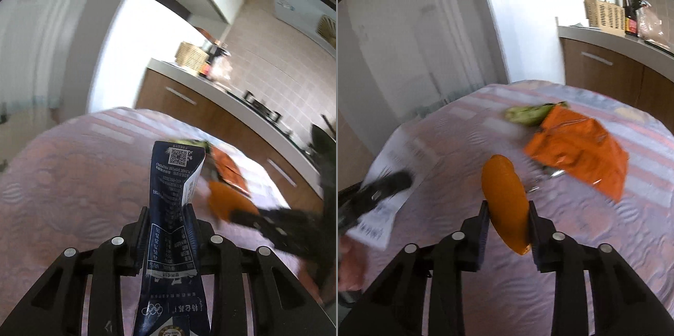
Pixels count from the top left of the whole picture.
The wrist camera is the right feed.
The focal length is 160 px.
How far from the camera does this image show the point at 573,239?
0.237ft

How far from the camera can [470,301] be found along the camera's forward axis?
0.335 feet

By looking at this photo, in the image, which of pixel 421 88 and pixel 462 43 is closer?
pixel 462 43

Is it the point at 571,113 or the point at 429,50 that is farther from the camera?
the point at 429,50

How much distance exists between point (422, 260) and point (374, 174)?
106mm

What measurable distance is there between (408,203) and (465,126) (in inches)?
5.57

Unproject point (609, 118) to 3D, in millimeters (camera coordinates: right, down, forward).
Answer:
(143, -69, 180)

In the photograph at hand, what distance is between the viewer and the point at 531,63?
0.525m

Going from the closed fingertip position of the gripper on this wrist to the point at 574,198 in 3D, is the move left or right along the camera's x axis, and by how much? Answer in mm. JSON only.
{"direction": "right", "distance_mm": 60}

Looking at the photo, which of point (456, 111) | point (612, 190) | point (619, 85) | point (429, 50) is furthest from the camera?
point (429, 50)

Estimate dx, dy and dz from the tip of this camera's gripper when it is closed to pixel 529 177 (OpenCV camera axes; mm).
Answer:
(21, -27, 32)

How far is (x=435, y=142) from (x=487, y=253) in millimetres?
184

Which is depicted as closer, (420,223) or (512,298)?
(512,298)

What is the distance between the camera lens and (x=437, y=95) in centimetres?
85.6

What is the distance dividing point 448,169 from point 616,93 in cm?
48.4

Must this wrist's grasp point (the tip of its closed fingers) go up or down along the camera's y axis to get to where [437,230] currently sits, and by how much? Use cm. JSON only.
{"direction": "down", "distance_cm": 3.0}

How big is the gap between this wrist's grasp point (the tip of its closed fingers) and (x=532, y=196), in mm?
31

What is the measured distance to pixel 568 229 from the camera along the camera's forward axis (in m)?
0.123

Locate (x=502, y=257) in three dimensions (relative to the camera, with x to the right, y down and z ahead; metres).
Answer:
(-0.003, 0.077, 0.123)

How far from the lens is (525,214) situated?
10.4cm

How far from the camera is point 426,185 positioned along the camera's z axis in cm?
18.7

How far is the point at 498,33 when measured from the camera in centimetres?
41.0

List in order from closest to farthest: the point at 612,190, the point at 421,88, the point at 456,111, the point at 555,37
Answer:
the point at 612,190, the point at 456,111, the point at 555,37, the point at 421,88

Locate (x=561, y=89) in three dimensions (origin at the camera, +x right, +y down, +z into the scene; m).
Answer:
(0.097, -0.136, 0.241)

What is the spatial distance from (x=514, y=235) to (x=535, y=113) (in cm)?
14.8

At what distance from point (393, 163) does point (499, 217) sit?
0.111m

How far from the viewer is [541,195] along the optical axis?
0.147m
